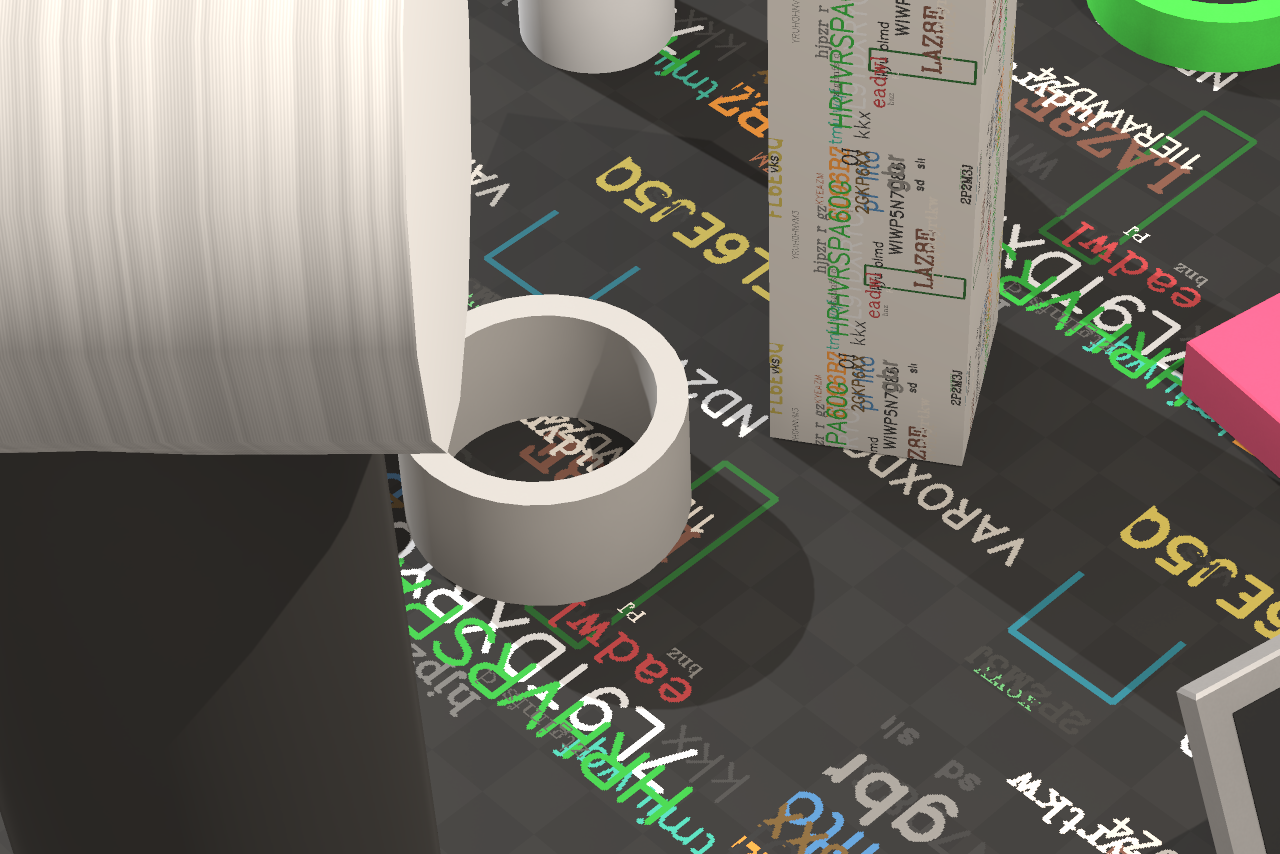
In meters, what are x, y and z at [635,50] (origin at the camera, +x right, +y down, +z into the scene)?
(-0.002, -0.142, 1.298)

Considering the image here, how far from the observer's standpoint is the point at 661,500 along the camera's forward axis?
3.632 feet

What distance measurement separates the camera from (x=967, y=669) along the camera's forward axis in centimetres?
109.0

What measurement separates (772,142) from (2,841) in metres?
0.321

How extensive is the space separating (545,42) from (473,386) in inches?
7.82

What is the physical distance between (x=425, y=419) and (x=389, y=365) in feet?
0.050

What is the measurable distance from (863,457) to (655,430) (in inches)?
3.53

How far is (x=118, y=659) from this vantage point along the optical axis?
56.0 cm

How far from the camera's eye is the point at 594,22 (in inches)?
50.50

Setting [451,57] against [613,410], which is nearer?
[451,57]

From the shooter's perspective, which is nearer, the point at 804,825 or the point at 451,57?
the point at 451,57

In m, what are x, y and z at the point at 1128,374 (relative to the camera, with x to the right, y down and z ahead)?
(0.168, -0.018, 1.180)

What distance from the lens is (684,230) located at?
4.061ft

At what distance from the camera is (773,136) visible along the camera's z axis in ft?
3.498

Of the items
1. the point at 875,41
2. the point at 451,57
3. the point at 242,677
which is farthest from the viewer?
the point at 875,41

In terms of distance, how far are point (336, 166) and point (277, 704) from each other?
5.57 inches

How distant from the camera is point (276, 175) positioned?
468 millimetres

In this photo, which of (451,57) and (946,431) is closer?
(451,57)

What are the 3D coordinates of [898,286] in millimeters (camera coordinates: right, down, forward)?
(83, -45, 1099)

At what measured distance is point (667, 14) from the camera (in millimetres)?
1303

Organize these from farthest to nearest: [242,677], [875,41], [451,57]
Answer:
[875,41] → [242,677] → [451,57]

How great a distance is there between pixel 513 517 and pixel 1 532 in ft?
1.807

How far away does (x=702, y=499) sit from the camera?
1145 mm
